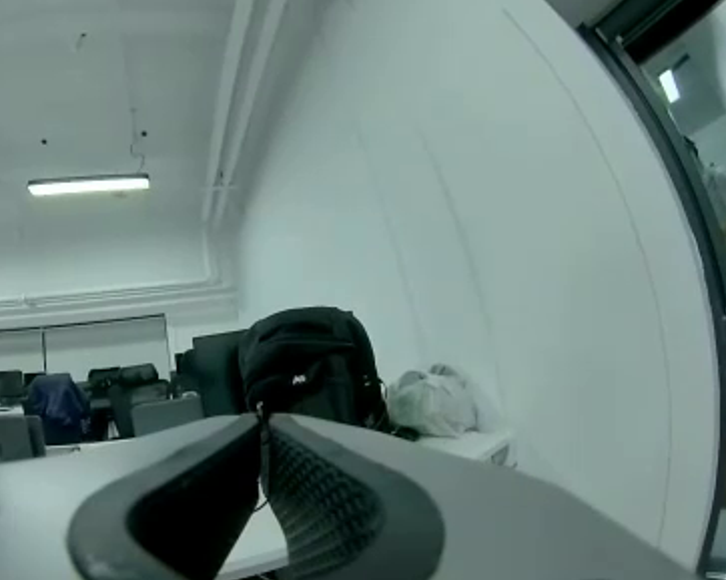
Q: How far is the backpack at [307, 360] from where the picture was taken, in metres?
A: Approximately 0.64 metres
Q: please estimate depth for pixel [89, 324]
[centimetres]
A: Approximately 277 centimetres
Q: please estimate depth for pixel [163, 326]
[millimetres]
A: Approximately 3285 millimetres
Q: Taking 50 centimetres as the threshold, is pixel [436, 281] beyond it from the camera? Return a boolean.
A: True
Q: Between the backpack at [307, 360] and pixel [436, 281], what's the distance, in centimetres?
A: Approximately 63 centimetres
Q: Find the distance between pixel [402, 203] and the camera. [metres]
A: Approximately 1.20 metres
